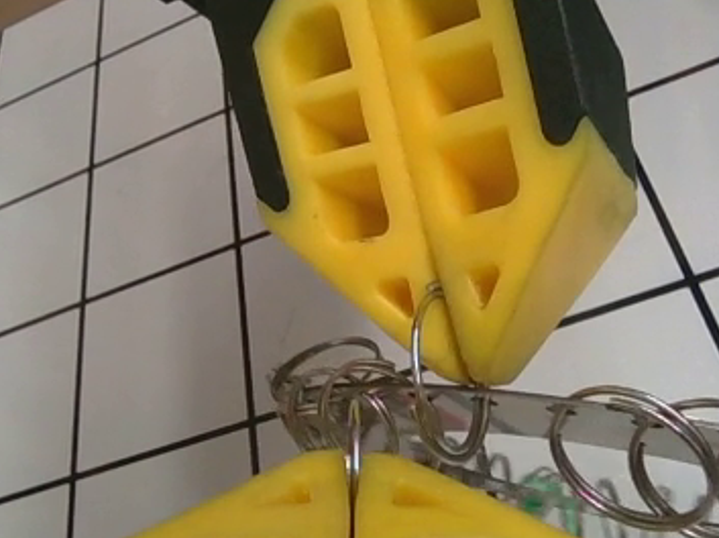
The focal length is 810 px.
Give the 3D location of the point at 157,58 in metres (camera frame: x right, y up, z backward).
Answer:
(-0.137, 0.143, -0.534)

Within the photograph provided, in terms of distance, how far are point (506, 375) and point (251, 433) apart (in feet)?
0.885

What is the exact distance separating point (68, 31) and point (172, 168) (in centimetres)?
20.1

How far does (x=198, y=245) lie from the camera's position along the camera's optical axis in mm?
439

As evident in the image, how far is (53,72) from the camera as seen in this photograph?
576 millimetres

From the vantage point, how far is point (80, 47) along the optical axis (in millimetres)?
578

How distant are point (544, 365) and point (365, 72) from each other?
243mm

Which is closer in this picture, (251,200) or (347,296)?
(347,296)

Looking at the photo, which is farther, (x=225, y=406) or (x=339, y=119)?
(x=225, y=406)

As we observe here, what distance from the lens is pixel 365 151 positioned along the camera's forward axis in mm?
114

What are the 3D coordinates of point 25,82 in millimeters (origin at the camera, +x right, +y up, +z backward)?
(-249, 138, -583)

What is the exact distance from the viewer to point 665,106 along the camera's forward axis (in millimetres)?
366

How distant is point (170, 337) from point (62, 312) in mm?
82

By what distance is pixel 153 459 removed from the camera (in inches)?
15.23

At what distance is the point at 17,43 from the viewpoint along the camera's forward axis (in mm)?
616

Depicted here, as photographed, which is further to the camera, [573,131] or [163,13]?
[163,13]

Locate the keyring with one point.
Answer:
(693, 469)

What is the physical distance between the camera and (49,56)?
1.933 feet
